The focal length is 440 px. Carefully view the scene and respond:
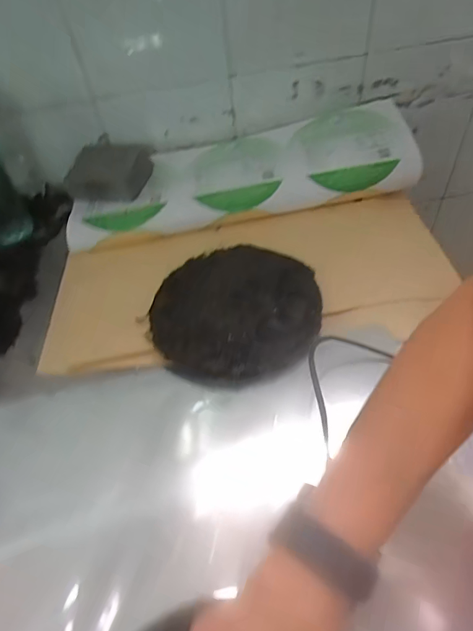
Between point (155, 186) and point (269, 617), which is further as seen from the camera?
point (155, 186)

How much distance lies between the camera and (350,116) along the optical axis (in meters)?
0.645

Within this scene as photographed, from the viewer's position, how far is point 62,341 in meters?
0.528

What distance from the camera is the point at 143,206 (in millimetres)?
609

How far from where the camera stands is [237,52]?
629mm

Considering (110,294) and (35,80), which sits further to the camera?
(35,80)

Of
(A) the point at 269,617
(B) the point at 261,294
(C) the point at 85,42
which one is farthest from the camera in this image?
(C) the point at 85,42

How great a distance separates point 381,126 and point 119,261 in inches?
16.41

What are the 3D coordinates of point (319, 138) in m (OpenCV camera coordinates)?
(0.118, -0.253, 0.630)

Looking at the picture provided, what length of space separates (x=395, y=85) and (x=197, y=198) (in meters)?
0.371

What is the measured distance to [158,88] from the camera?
2.097ft

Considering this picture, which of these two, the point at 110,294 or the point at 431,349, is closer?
the point at 431,349

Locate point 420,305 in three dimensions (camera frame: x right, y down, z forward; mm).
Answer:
(213, -12, 511)

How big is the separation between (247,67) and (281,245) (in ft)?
0.936

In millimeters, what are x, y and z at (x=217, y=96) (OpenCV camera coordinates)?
(-28, -328, 661)

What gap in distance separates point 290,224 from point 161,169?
0.215 metres

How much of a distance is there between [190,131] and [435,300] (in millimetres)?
441

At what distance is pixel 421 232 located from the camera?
0.579 m

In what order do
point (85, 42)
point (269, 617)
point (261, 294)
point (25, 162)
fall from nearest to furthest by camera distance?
point (269, 617) < point (261, 294) < point (85, 42) < point (25, 162)

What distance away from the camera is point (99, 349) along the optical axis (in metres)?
0.517

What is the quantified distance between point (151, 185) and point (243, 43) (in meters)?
0.239

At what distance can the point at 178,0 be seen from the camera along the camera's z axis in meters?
0.579

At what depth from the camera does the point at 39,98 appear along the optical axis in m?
0.633
